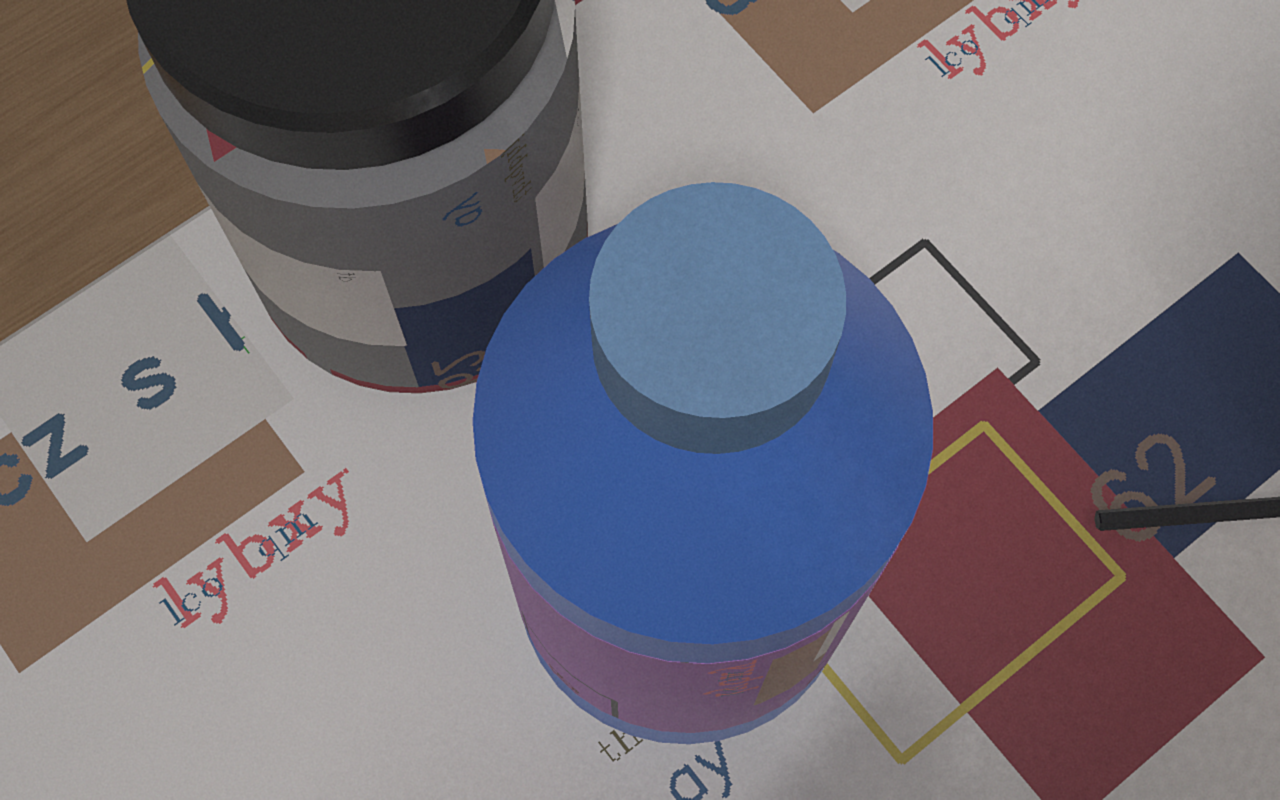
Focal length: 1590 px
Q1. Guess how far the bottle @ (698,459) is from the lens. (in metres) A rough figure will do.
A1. 0.20 meters.

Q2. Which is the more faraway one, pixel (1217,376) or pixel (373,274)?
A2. Pixel (1217,376).

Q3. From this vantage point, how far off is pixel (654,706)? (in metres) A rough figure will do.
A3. 0.26 meters.

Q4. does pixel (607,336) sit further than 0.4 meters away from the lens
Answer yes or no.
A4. No.

